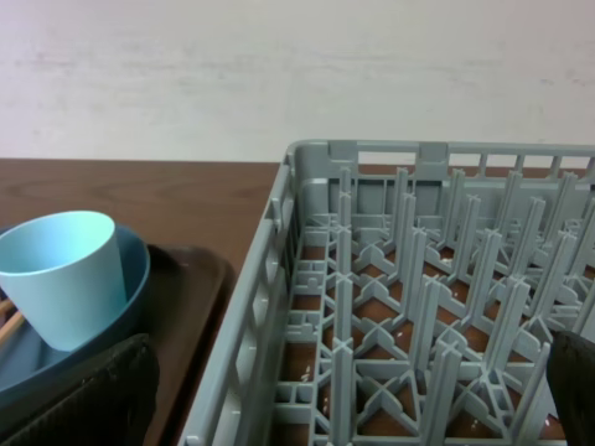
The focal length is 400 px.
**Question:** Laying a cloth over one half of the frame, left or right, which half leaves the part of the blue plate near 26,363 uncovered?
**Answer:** right

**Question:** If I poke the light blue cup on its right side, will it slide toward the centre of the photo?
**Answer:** no

